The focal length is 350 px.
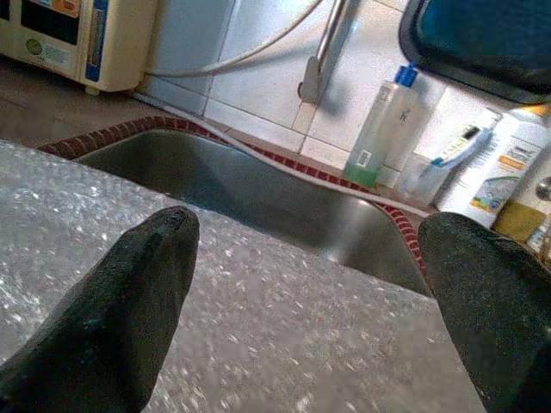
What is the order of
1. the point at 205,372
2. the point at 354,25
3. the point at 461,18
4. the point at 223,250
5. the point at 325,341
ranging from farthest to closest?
the point at 354,25
the point at 461,18
the point at 223,250
the point at 325,341
the point at 205,372

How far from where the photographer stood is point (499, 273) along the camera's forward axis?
72 millimetres

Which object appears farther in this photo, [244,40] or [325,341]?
[244,40]

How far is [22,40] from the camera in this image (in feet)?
1.492

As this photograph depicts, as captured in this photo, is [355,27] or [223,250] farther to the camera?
[355,27]

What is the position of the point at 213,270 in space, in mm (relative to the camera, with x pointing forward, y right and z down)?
(190, -33, 38)

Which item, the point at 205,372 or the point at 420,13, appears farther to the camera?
the point at 420,13

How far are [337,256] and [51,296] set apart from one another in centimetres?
49.1

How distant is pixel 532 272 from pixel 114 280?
0.264 ft

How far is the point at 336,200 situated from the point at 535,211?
0.373 meters

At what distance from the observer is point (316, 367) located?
0.160 meters

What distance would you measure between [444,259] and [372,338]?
114 millimetres

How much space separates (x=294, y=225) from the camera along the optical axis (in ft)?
1.971

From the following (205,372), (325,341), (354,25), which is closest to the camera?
(205,372)

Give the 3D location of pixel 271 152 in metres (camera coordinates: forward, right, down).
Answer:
(0.591, -0.003, -0.081)

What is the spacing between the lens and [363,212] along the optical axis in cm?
55.8

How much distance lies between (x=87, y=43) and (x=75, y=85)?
0.094 meters

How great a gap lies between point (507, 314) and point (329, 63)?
0.579m

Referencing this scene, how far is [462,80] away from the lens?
54.1 cm

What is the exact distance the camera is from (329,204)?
1.890 ft

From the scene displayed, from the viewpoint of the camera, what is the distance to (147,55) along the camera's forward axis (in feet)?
1.958

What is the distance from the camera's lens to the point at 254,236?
0.747 feet

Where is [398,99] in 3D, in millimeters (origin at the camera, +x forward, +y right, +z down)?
(541, 195, -158)
